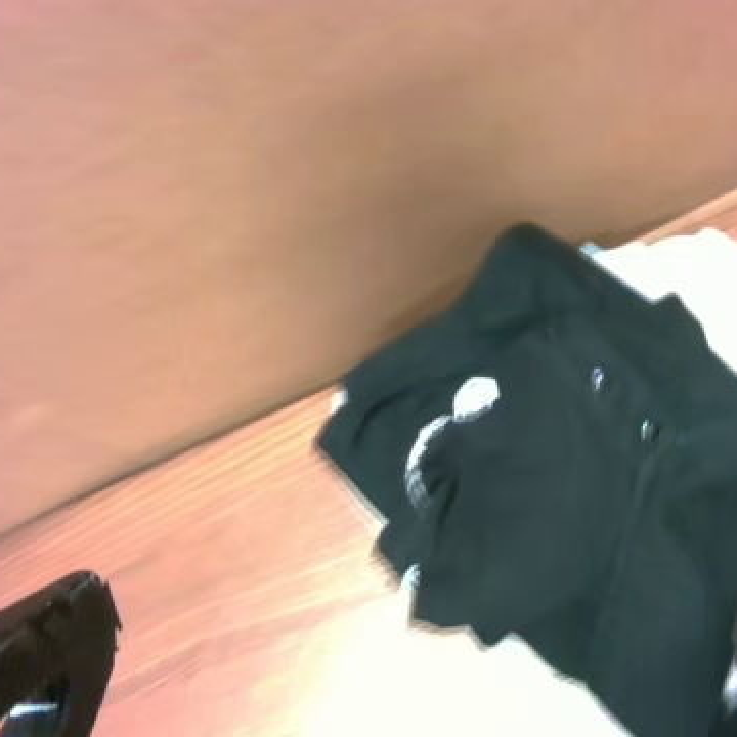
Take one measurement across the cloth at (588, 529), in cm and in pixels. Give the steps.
Actual size ≈ 18.6 cm
Edge pixels: (486, 644), (729, 372)
Size in the image = √((729 − 486)² + (644 − 372)²) = 365 px
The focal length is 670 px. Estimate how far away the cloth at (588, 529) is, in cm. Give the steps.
Depth = focal length × actual size / size in the image = 670 × 18.6 / 365 = 34.1 cm
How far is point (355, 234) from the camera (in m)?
0.429
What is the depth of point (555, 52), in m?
0.364
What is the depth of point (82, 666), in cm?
8.7
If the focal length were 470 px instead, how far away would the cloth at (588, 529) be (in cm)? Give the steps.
Depth = focal length × actual size / size in the image = 470 × 18.6 / 365 = 24.0 cm
